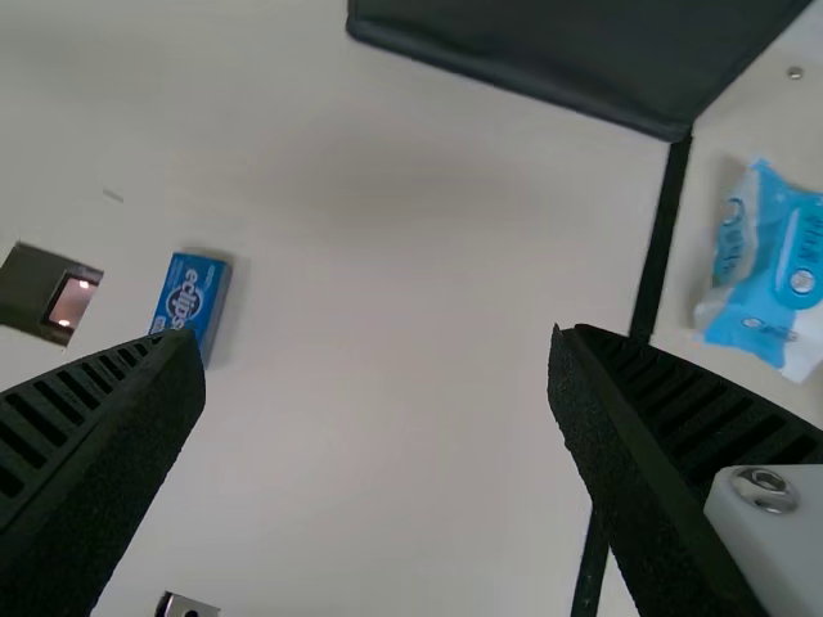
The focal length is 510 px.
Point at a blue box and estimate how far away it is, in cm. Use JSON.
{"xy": [188, 300], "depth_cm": 34.7}
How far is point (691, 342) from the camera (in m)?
0.385
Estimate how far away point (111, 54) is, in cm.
41.0
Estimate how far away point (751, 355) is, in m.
0.385
